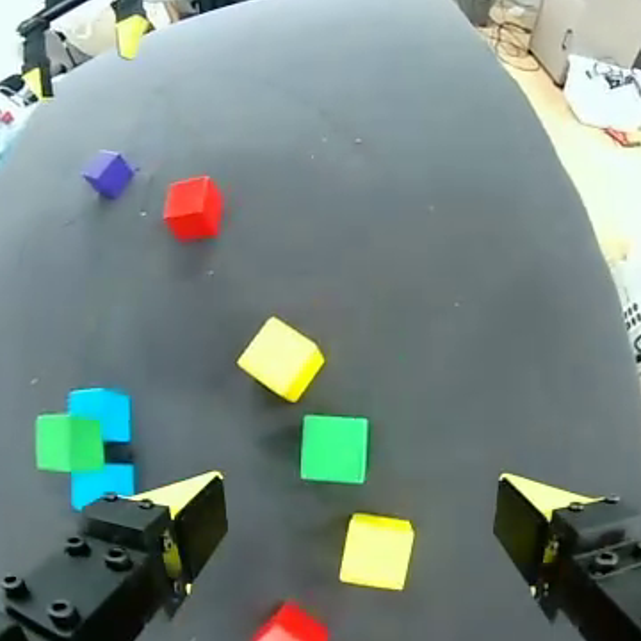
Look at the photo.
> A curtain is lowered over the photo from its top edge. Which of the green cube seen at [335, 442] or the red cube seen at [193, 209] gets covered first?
The red cube
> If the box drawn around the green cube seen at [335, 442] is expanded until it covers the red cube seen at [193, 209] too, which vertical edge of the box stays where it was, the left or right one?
Right
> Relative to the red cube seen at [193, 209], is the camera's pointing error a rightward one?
Yes
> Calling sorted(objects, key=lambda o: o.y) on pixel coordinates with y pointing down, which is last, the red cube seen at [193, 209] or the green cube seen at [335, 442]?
The green cube
